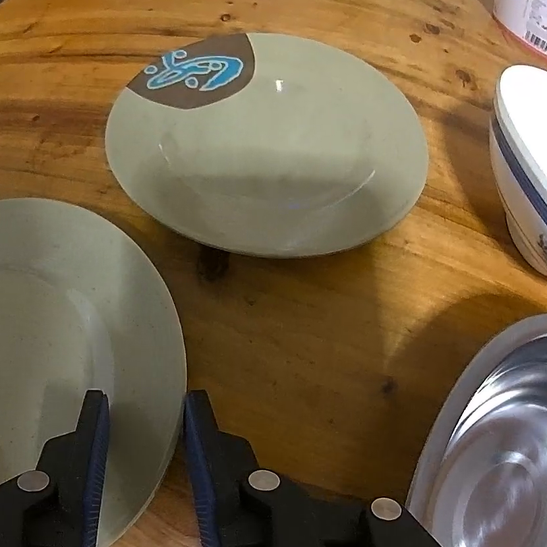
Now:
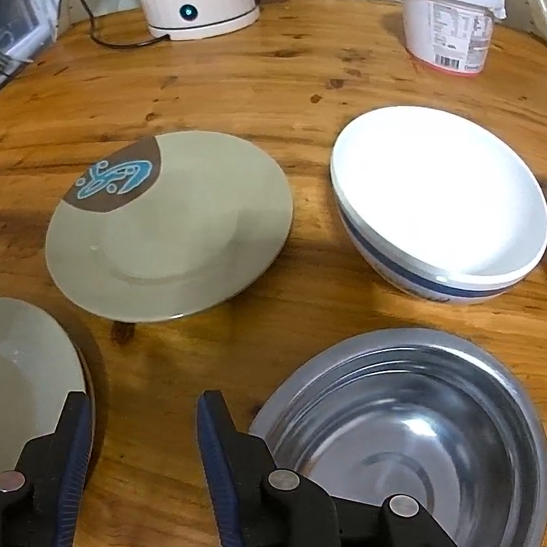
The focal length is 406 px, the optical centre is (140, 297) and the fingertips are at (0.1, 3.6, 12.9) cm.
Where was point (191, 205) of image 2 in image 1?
[298, 121]
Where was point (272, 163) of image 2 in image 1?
[397, 92]
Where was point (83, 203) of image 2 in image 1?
[155, 95]
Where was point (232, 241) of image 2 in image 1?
[356, 174]
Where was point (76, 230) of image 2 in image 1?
[147, 127]
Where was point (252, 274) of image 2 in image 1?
[389, 218]
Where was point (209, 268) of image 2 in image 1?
[332, 199]
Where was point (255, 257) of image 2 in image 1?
[392, 196]
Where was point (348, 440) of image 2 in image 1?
[478, 435]
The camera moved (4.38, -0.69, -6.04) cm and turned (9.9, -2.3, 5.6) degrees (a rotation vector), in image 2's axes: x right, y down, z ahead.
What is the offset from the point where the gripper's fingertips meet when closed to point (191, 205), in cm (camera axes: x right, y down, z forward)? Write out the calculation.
Match in image 1: (298, 121)
Lens distortion: too large to triangulate
Estimated depth ≈ 24.2 cm
Right of the camera = (x - centre x) · depth / focal length = (191 - 140) · 24.2 / 406 = 3.0 cm
Down from the camera = (y - centre y) · depth / focal length = (205 - 297) · 24.2 / 406 = -5.5 cm
From the fingertips = (right, down, depth) - fingertips = (3.0, -5.5, 24.2) - (0.1, 3.6, 12.9) = (2.9, -9.1, 11.3) cm
Between the fingers? no
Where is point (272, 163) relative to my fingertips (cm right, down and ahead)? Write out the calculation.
Match in image 1: (397, 92)
Lens distortion: too large to triangulate
Estimated depth ≈ 22.5 cm
Right of the camera ≈ 8.0 cm
Down from the camera ≈ -8.1 cm
From the fingertips = (right, down, depth) - fingertips = (8.0, -8.1, 22.5) - (0.1, 3.6, 12.9) = (7.9, -11.7, 9.6) cm
Between the fingers? no
